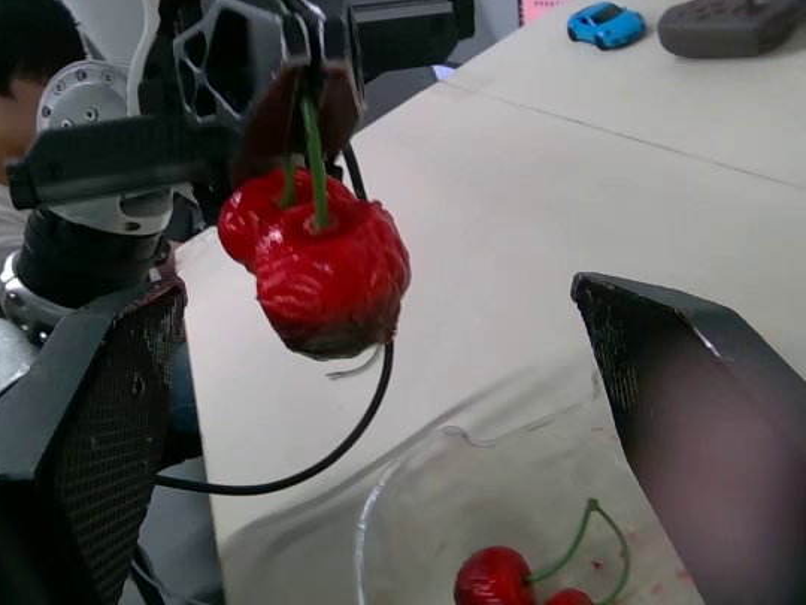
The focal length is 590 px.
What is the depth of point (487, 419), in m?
0.308
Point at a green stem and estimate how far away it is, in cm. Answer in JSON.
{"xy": [309, 115], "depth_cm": 9.1}
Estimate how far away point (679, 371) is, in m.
0.073
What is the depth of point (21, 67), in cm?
80.3
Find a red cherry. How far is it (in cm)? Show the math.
Position in the image: (493, 578)
Endpoints: (457, 575), (529, 575)
Size in pixels = 529 - 457 = 72 px
Actual size ~ 2.7 cm
Distance from the camera = focal length * actual size / size in pixels = 590 * 2.7 / 72 = 22.1 cm
